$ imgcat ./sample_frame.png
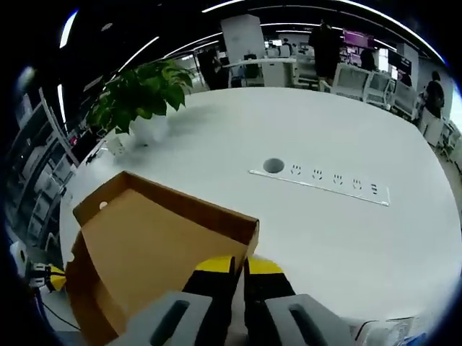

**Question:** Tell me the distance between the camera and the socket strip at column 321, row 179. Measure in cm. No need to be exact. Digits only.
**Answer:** 26

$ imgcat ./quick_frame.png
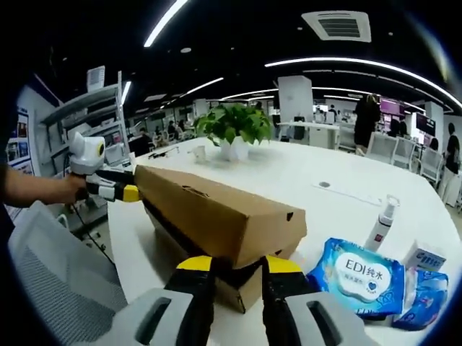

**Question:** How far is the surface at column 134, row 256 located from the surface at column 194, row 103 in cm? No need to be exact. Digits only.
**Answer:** 671

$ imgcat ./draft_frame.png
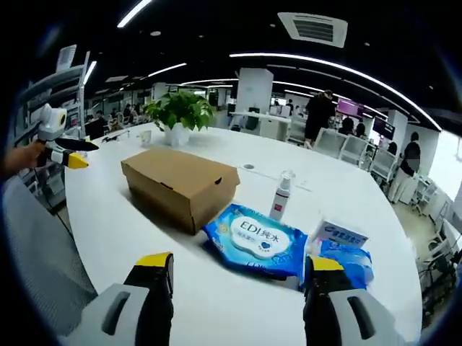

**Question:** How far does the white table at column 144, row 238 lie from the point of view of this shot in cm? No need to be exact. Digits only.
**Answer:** 25

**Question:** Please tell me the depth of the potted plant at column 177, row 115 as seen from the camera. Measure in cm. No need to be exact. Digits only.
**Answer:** 63

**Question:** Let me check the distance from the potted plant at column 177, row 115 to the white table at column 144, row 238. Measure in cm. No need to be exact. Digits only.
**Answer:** 59

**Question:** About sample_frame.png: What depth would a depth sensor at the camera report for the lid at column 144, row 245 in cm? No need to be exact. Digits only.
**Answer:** 17

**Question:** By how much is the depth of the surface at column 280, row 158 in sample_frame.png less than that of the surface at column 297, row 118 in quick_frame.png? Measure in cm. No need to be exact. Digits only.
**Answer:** 438

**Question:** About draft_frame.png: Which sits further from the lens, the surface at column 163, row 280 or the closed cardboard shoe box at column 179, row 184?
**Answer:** closed cardboard shoe box at column 179, row 184

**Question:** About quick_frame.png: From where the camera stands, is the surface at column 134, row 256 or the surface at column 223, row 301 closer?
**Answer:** surface at column 223, row 301

